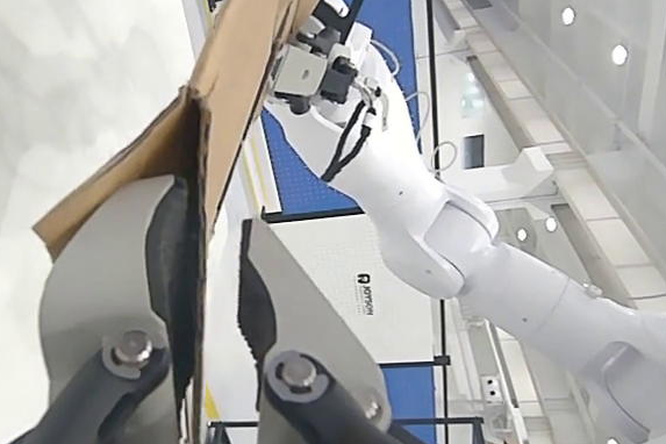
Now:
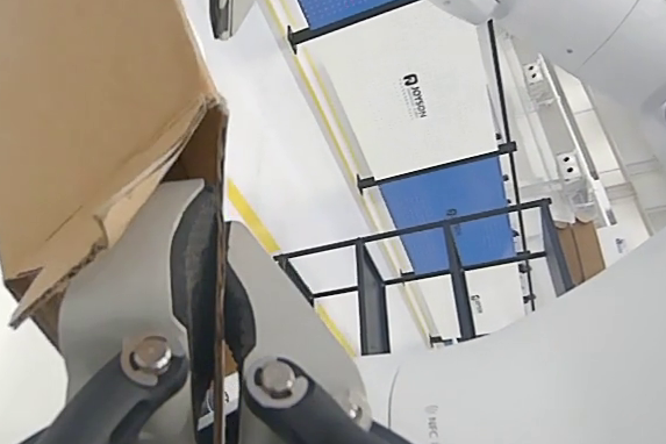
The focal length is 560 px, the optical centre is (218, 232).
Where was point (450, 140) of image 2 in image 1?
[391, 341]
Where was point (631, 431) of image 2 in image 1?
out of view
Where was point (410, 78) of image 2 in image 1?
[363, 277]
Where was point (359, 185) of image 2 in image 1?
hidden
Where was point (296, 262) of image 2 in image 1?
[234, 433]
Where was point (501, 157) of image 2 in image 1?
[435, 368]
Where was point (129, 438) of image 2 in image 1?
on the gripper
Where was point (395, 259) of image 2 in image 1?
out of view
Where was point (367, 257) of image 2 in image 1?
hidden
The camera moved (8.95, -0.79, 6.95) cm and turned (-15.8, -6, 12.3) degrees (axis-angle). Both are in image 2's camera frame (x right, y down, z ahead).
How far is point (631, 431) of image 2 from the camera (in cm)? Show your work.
In image 1: out of view, so can't triangulate
Depth: about 34.3 cm
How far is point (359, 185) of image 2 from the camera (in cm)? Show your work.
In image 1: hidden, so can't triangulate
Depth: about 402.3 cm
